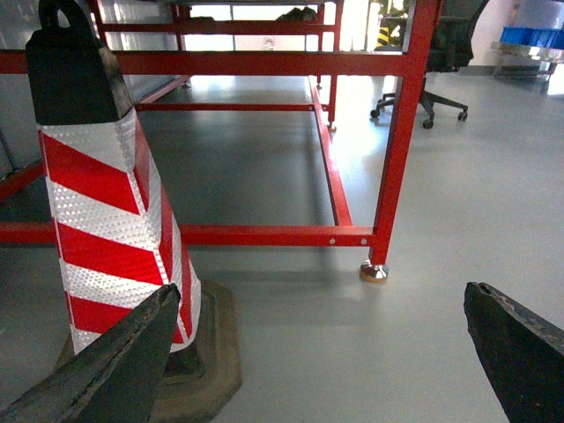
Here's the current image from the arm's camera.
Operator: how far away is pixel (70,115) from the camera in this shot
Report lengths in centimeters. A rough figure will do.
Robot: ~47 cm.
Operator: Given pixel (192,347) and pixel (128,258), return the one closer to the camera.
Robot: Pixel (128,258).
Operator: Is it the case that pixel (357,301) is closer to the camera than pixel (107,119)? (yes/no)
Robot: No.
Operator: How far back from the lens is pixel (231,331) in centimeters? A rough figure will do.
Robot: ~80 cm.
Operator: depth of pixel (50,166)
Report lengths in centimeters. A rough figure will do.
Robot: ~49 cm.
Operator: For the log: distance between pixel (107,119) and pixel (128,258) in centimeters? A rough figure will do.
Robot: ~22 cm.
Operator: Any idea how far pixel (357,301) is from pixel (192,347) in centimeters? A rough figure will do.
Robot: ~43 cm.
